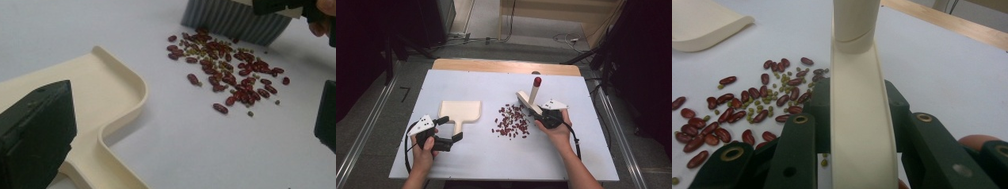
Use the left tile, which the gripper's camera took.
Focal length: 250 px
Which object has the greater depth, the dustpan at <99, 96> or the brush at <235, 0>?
the brush
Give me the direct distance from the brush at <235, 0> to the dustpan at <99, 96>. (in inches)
around 8.9 in
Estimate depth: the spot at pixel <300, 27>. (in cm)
around 50.9 cm
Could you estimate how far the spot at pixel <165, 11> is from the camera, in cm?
around 41.4 cm
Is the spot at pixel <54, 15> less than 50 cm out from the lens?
yes
